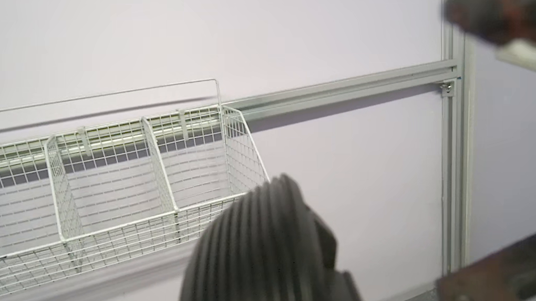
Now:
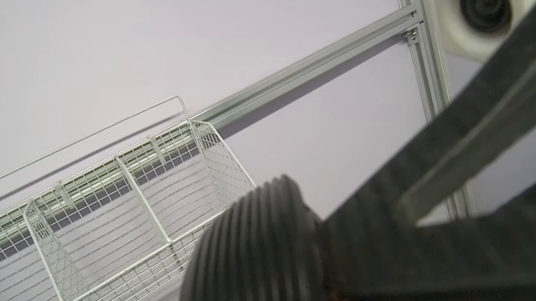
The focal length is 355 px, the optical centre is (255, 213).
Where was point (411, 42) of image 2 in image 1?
[444, 94]
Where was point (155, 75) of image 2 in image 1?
[198, 54]
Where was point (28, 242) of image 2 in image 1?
[39, 175]
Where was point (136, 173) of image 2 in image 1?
[158, 140]
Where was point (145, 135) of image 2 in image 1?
[175, 107]
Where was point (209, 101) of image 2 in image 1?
[242, 94]
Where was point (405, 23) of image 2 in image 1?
[444, 75]
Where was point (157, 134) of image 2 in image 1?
[187, 109]
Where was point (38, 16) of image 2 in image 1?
out of view
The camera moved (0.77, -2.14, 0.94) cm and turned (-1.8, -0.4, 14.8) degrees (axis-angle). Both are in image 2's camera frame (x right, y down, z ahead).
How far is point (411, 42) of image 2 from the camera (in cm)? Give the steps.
Same point in image 1: (444, 94)
Lens distortion: small, but non-square pixels can throw off triangulation
Depth ≈ 65.2 cm
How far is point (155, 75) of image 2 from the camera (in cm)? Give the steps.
Same point in image 1: (198, 54)
Lens distortion: small, but non-square pixels can throw off triangulation
Depth ≈ 48.1 cm
